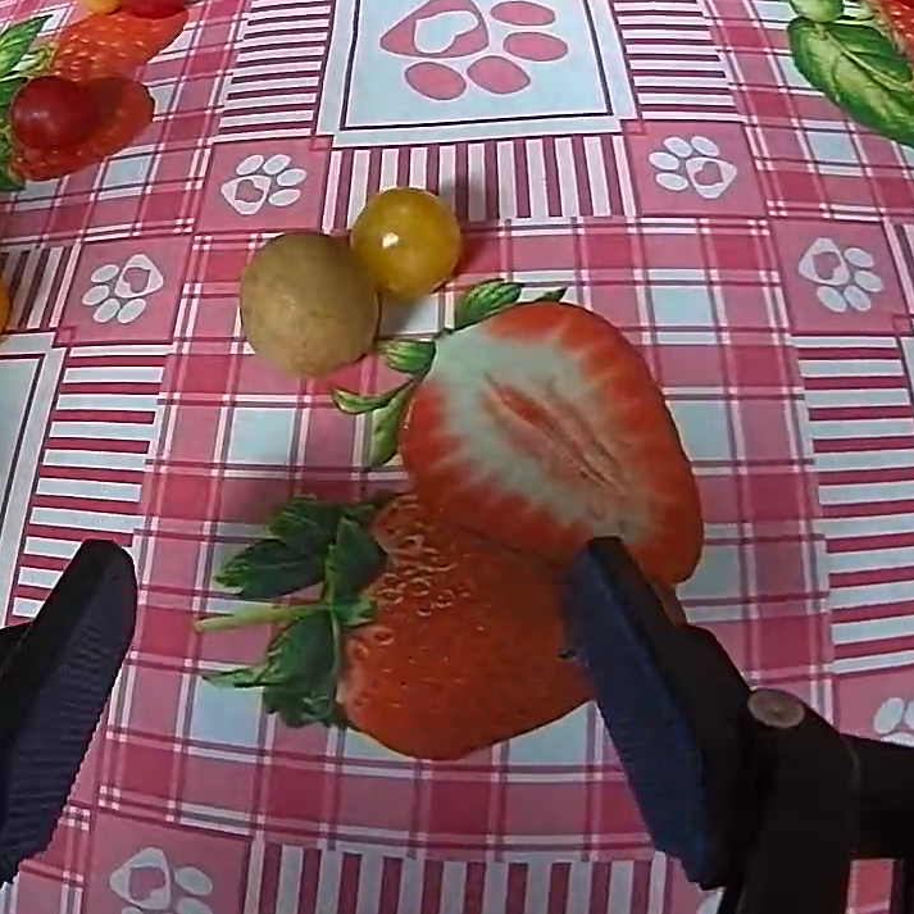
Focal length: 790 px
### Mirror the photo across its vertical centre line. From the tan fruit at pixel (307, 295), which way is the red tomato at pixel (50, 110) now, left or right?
Right.

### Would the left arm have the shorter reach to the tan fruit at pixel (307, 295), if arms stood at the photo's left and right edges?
Yes.

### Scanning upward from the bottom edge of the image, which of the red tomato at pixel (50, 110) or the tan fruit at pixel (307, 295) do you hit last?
The red tomato.

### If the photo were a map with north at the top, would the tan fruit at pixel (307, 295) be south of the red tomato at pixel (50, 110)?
Yes.

